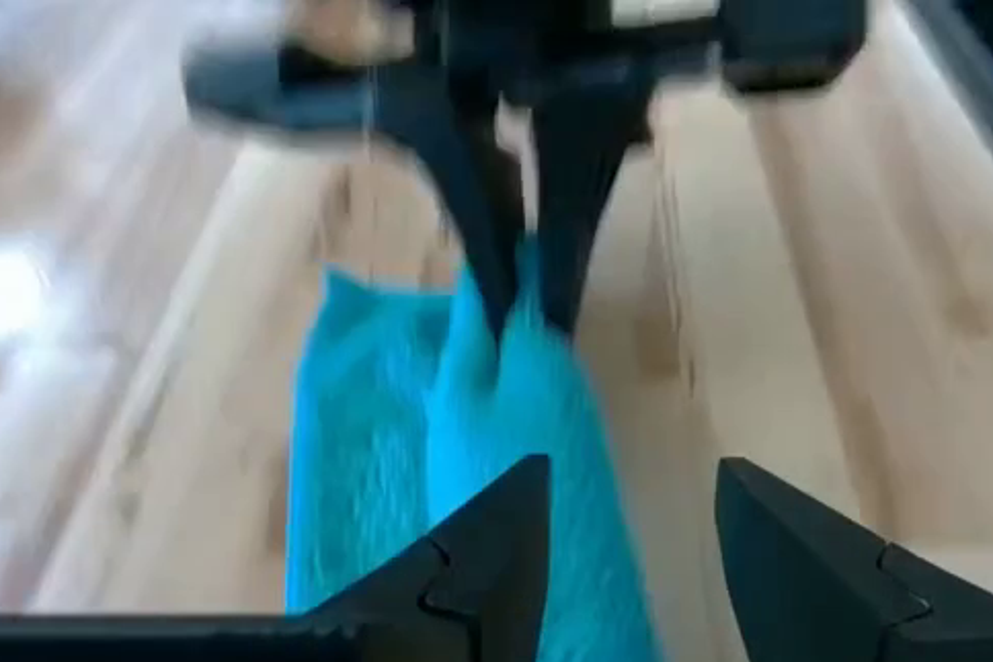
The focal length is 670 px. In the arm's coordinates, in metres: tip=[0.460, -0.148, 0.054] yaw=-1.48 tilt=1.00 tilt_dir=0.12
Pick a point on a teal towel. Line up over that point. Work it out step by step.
Teal towel: pixel (423, 408)
Going straight down, the gripper lands at: (639, 616)
Error right in the image ~ -0.062 m
Error up in the image ~ 0.061 m
Image right, in the arm's axes = (cos(yaw), sin(yaw)) = (cos(-1.48), sin(-1.48)) = (0.091, -0.996)
Image up, in the arm's axes = (-sin(yaw), cos(yaw)) = (0.996, 0.091)
Move = error right * image right + error up * image up = -0.062 * (0.091, -0.996) + 0.061 * (0.996, 0.091) = (0.055, 0.067) m
New position = tip + move = (0.460, -0.148) + (0.055, 0.067) = (0.515, -0.081) m
Length of the move = sqrt(0.055**2 + 0.067**2) = 0.087 m
Lined up to begin with (within 0.02 m)? 0.087 >= 0.02, so no
